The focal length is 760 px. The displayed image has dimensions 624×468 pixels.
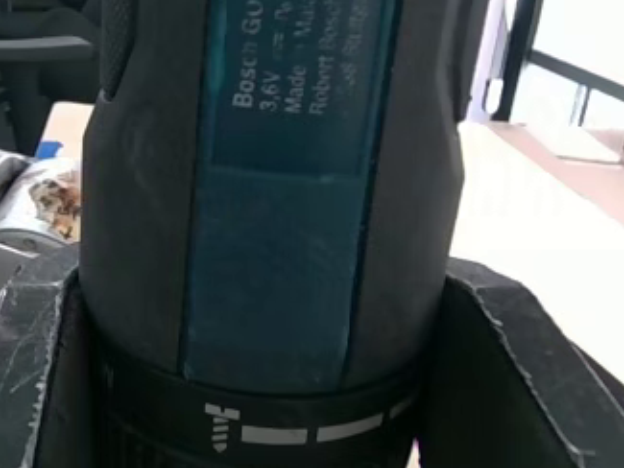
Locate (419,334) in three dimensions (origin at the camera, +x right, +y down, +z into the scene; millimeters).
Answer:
(10, 10, 78)

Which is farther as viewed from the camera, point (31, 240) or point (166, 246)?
point (31, 240)

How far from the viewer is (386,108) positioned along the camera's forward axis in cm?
6.4

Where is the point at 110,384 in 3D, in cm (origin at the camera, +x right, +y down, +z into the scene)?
(-2.0, 1.5, 7.6)

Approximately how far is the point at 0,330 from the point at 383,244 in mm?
36

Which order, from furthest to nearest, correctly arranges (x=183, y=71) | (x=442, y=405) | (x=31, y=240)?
(x=31, y=240) > (x=442, y=405) > (x=183, y=71)

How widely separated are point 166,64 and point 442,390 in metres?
0.04

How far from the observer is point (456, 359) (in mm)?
80

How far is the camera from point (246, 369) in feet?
0.23

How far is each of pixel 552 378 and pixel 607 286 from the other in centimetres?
40.0

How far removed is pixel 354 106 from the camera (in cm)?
6.3

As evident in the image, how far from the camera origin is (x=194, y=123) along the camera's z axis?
0.204 feet

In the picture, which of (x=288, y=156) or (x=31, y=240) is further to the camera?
(x=31, y=240)

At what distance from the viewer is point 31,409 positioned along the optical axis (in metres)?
0.06

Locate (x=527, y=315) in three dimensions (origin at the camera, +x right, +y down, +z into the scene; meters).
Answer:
(0.020, 0.008, 0.077)

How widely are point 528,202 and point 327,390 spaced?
50.8 centimetres

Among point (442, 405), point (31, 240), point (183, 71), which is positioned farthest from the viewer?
point (31, 240)

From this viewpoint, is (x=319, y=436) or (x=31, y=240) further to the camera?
(x=31, y=240)

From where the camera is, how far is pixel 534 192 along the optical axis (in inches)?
22.66

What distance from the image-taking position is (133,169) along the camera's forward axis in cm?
6.5

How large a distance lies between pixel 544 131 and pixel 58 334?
2.312 ft

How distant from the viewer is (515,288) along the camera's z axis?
81 mm

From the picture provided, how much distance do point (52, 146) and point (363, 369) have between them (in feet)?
1.72
